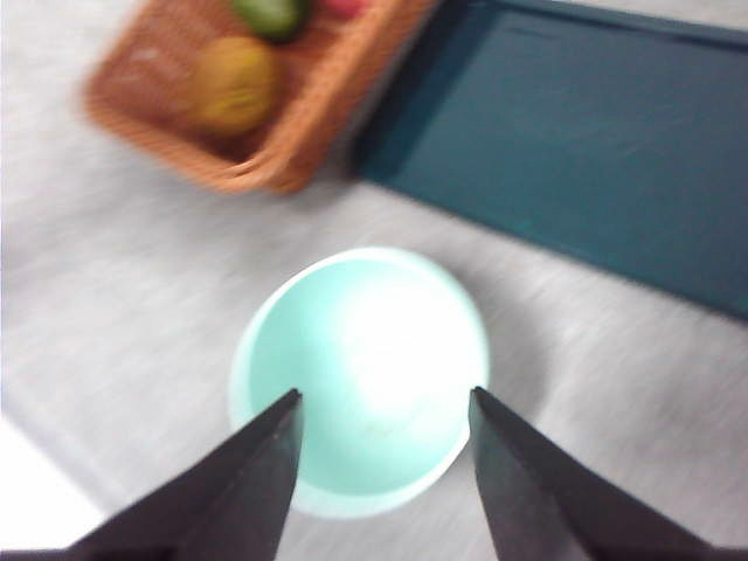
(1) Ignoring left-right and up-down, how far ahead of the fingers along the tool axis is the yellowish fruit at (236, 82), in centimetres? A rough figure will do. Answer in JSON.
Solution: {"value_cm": 27}
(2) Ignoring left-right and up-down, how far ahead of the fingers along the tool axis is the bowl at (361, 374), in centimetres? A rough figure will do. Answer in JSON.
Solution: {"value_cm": 15}
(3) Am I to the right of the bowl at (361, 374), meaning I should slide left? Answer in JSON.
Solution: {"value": true}
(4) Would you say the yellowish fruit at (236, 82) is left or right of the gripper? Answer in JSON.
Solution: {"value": "left"}
